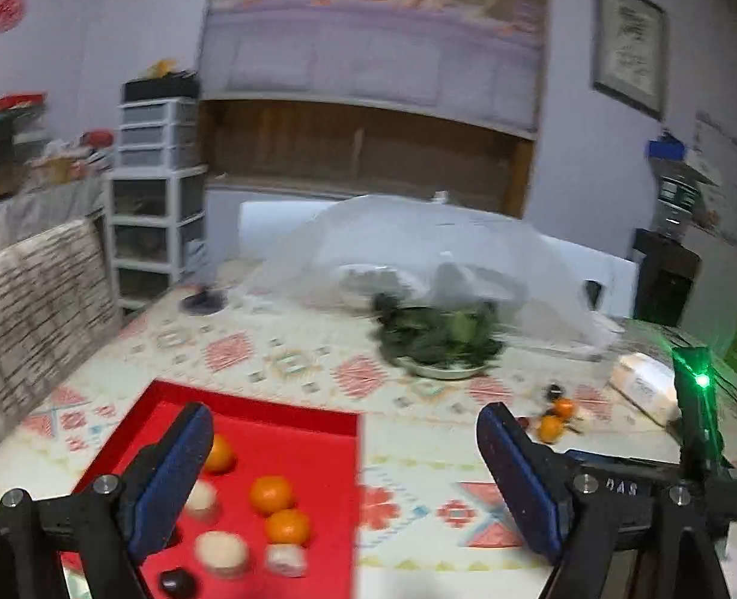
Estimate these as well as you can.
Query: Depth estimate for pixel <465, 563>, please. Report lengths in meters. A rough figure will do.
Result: 0.24 meters
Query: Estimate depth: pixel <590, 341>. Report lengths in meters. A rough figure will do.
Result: 0.59 meters
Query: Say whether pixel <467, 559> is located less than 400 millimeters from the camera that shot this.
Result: yep
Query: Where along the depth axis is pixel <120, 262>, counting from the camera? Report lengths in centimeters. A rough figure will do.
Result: 139 centimeters
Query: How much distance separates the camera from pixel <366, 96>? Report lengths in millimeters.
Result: 1362 millimeters
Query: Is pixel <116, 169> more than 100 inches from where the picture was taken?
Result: nope
